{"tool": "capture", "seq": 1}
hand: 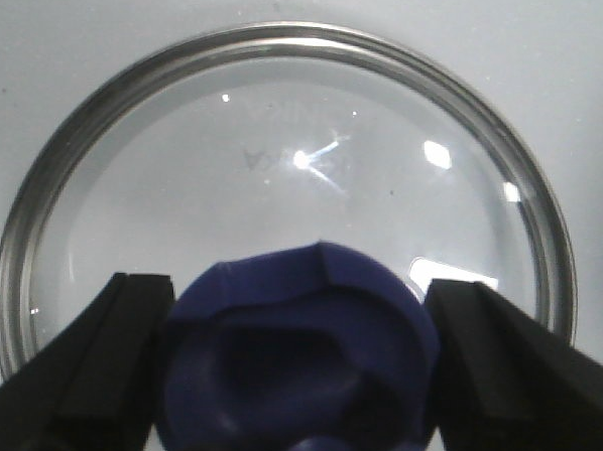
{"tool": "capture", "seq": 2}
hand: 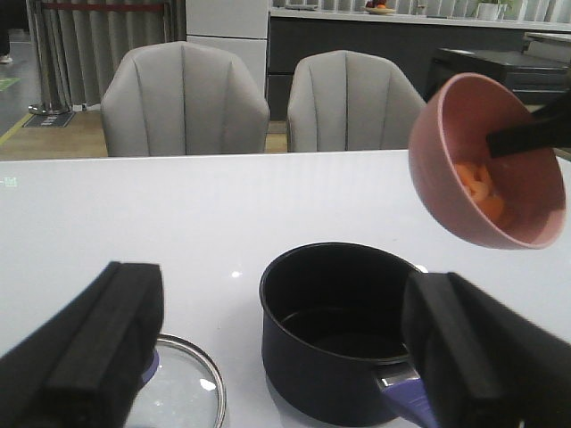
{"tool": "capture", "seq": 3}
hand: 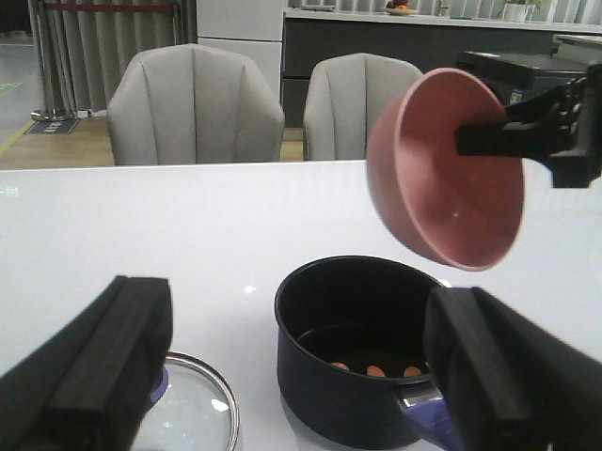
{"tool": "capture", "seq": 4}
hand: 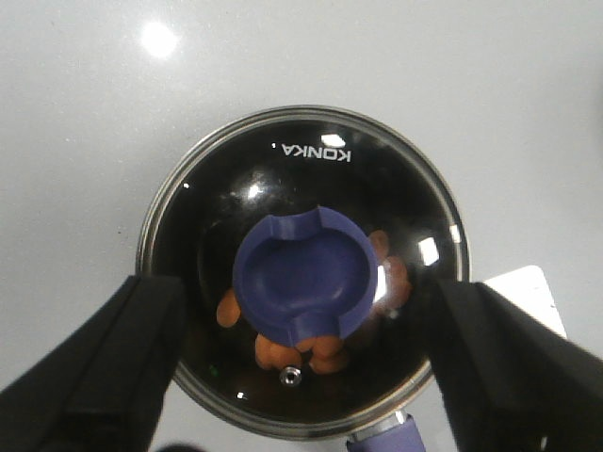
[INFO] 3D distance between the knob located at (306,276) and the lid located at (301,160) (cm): 6.8
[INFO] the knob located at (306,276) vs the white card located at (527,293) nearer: knob
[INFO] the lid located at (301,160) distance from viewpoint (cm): 23.9
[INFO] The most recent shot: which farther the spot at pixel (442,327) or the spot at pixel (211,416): spot at pixel (211,416)
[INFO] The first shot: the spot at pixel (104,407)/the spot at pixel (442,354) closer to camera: spot at pixel (104,407)
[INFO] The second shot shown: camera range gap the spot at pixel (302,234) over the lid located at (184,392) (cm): 26.4
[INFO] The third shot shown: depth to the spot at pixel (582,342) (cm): 50.5
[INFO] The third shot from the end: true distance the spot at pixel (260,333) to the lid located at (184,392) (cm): 10.0
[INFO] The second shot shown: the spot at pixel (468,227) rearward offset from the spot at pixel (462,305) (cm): 18.2
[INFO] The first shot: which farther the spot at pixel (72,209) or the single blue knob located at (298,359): spot at pixel (72,209)
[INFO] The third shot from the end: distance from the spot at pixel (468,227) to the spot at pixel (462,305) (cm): 19.8
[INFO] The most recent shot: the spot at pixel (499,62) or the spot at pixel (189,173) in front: spot at pixel (189,173)
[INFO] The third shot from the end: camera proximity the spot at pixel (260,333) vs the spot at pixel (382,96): spot at pixel (260,333)
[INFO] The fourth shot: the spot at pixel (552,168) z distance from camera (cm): 33.3
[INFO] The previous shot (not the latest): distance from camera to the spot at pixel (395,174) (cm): 26.2
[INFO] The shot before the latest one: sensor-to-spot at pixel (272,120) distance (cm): 128.1
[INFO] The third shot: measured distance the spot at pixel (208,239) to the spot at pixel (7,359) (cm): 28.2
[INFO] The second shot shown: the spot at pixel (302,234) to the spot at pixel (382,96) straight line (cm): 88.7
